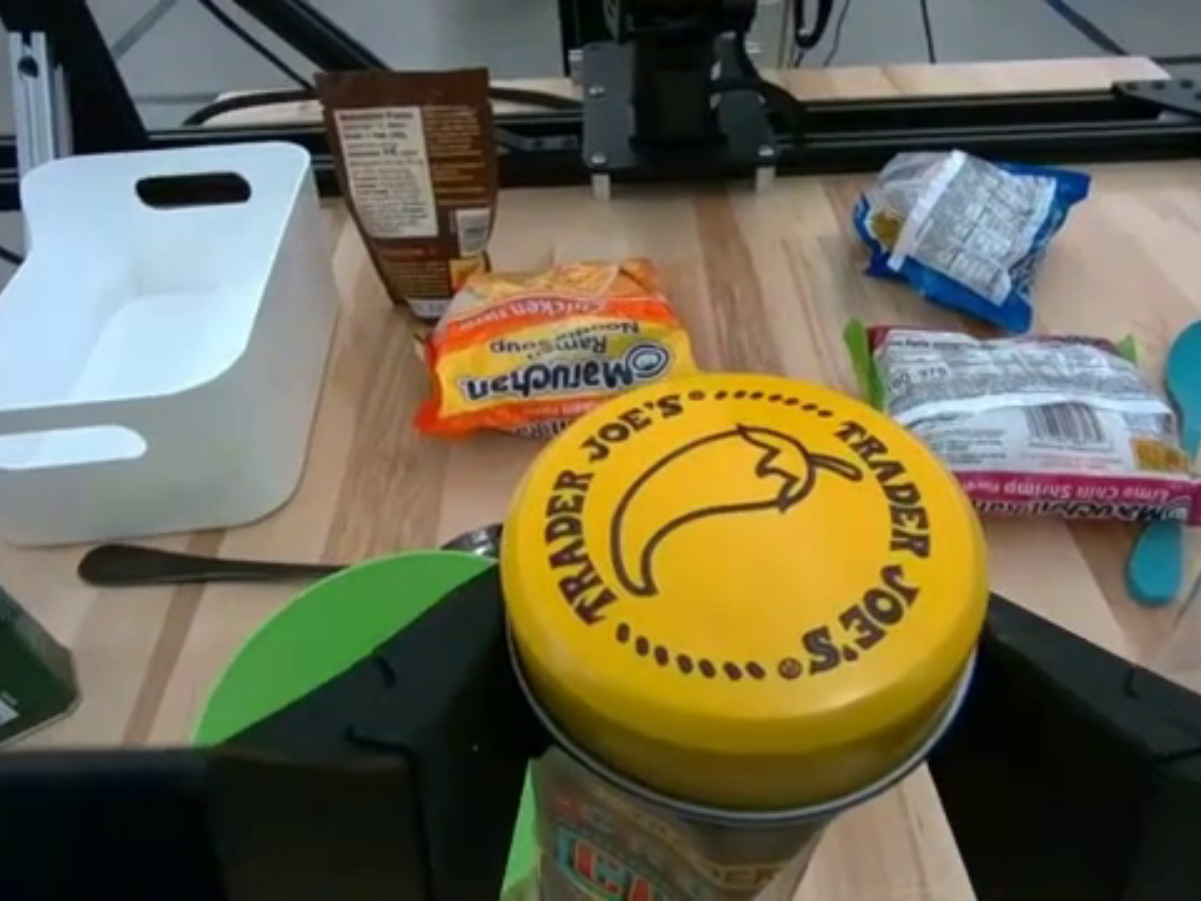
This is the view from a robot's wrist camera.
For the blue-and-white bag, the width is 3.9 in.
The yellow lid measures 1.8 in across.
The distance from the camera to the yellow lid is 2.9 in.
